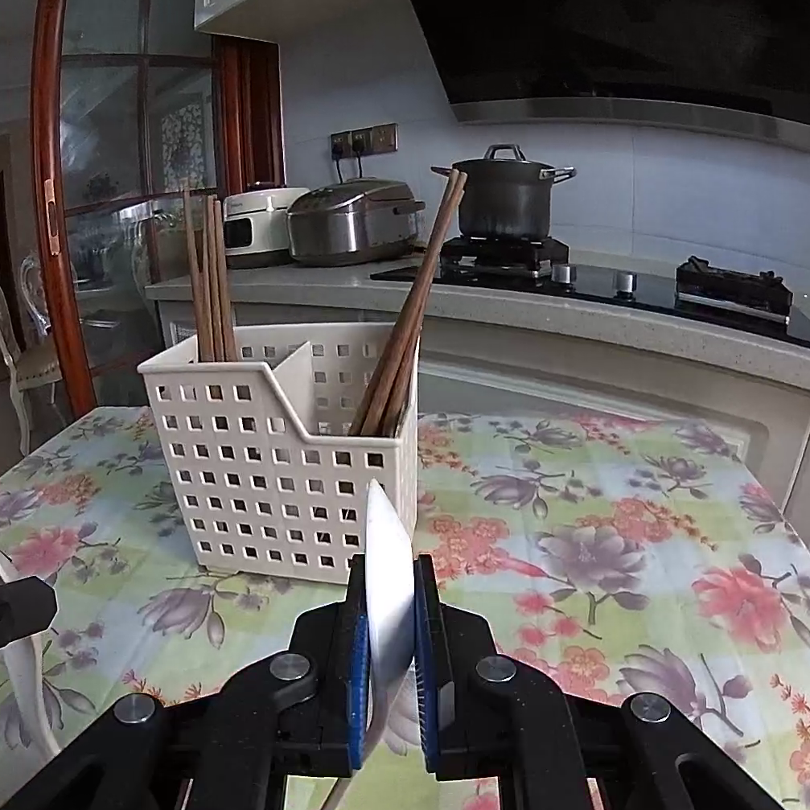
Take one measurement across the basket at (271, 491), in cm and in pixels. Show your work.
Actual span ≈ 15.9 cm
Edge pixels: (276, 326), (282, 575)
Apparent span = √((282 − 276)² + (575 − 326)²) = 249 px
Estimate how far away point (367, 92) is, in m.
1.213
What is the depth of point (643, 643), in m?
0.243
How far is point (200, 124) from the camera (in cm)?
134.4
